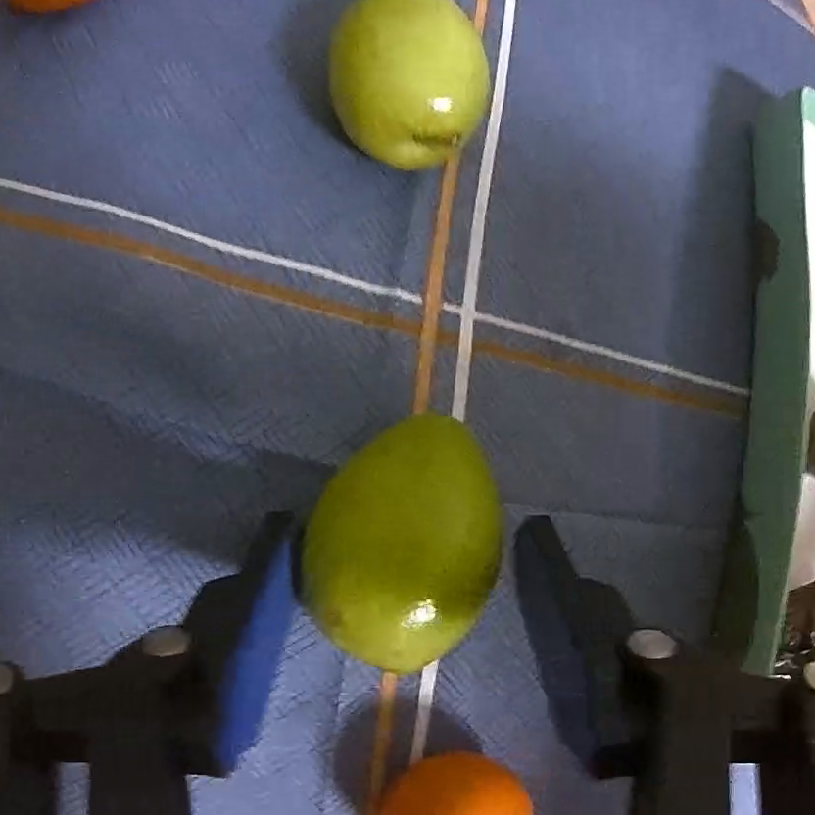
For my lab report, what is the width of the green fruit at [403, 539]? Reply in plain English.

Maybe 3.5 cm.

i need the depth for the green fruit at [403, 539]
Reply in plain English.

Approximately 10.1 cm.

